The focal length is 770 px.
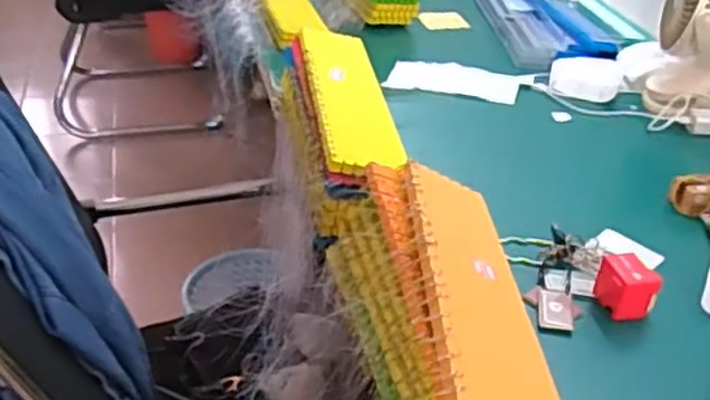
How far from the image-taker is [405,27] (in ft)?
4.676

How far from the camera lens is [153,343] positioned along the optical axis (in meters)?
1.000

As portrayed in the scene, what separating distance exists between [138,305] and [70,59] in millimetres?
1029

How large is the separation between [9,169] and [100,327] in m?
0.160

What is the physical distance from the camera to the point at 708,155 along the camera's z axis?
1.030 m

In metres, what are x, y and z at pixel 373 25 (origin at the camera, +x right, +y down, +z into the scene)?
(0.033, -0.312, 1.399)

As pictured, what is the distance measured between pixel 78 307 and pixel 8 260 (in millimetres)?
81

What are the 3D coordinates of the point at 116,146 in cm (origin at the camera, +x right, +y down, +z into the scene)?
(-84.2, -18.7, 273.4)

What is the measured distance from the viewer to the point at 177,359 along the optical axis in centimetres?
101.3

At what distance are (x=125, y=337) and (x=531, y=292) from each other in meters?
0.385

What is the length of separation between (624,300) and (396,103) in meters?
0.538

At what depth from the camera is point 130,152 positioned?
2.749 meters

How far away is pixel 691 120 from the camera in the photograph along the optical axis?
104.2 cm

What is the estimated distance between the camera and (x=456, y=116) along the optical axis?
111.0 centimetres

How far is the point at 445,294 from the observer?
0.509 meters

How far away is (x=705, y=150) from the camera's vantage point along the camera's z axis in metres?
1.035

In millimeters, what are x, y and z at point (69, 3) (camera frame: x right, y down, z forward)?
(-977, -669, 2677)

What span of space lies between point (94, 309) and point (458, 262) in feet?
1.101
